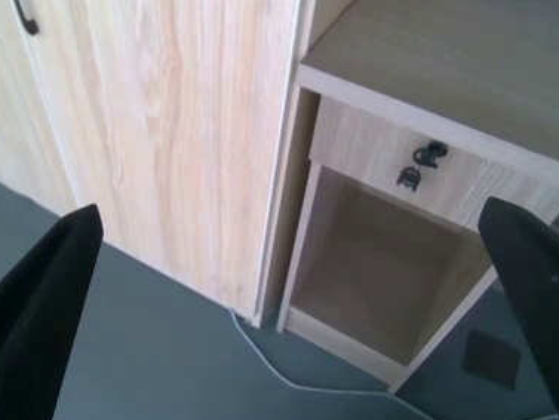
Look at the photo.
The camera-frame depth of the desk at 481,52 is 59.2 cm.
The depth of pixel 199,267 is 90.1 cm.
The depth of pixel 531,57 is 59.9 cm.
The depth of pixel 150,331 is 99.4 cm.
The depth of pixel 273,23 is 50.8 cm.
